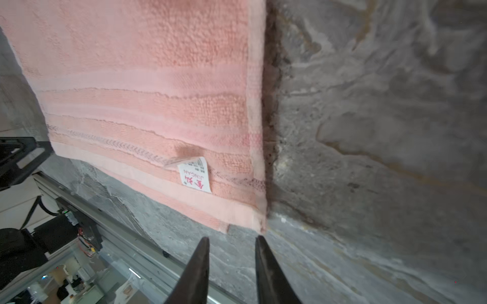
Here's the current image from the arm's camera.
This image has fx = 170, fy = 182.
In this wrist-cam shot, should you move up or down to point straight at the salmon pink towel at (142, 74)?
=> up
How far ahead along the tool axis is the salmon pink towel at (142, 74) from the TCP?
=> 4.7 centimetres
How far to the left or right of where the gripper is pointing is the salmon pink towel at (142, 74)?
=> left: 5.1 centimetres
